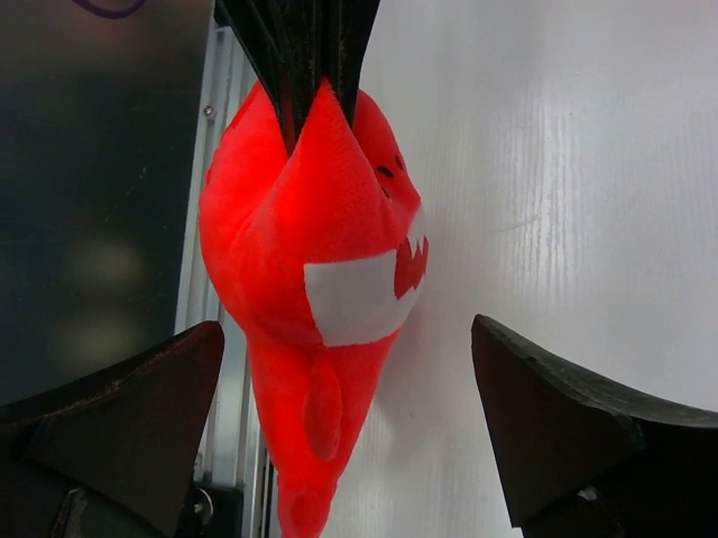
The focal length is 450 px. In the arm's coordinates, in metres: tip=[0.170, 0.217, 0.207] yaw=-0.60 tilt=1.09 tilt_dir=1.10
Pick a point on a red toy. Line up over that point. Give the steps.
Red toy: at (315, 246)
Spot straight below the gripper: (360, 333)
Gap right in the picture ≈ -0.005 m
Gap up in the picture ≈ 0.025 m
Picture right, in the arm's axes = (cos(yaw), sin(yaw)) = (cos(-0.60), sin(-0.60)) = (0.825, -0.565)
Picture up, in the arm's axes = (-sin(yaw), cos(yaw)) = (0.565, 0.825)
Move = gap right · picture right + gap up · picture up = -0.005 · (0.825, -0.565) + 0.025 · (0.565, 0.825) = (0.010, 0.023) m
Goal = tip + move = (0.170, 0.217) + (0.010, 0.023) = (0.180, 0.240) m
Distance to move = √(0.010² + 0.023²) = 0.025 m
Lined up before moving (within 0.02 m)? 0.025 ≥ 0.02, so no
